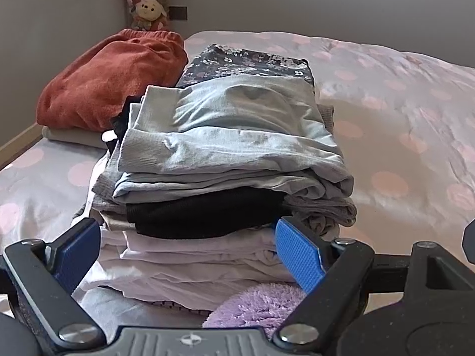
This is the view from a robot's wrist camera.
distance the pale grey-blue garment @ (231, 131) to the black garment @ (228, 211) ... 0.078 m
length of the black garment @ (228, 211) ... 0.130 m
